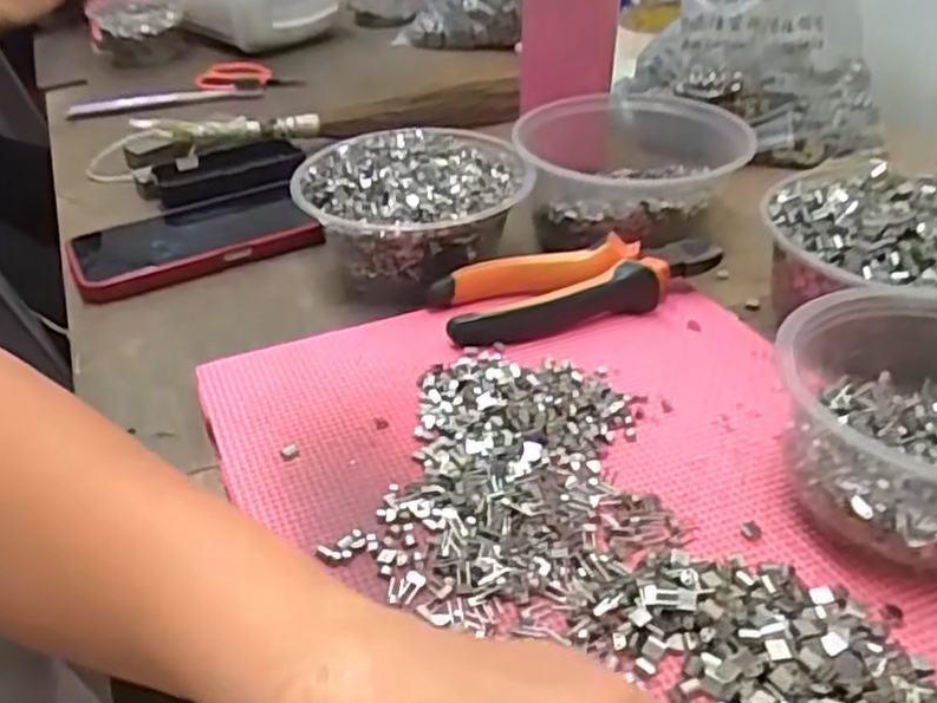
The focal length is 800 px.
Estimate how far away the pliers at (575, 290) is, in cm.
42.0
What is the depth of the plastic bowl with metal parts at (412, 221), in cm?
46.9
